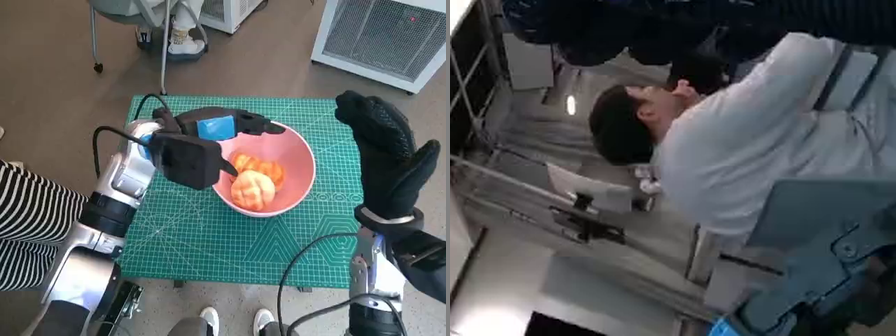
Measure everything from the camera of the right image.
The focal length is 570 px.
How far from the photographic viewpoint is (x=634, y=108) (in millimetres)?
1221

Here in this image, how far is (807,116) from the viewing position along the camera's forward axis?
3.654 feet

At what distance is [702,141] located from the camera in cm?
109.0

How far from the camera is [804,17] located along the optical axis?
0.072 meters

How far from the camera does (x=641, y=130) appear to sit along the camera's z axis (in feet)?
4.022

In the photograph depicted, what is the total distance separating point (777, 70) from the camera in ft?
3.160

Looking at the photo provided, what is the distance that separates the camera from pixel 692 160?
44.03 inches
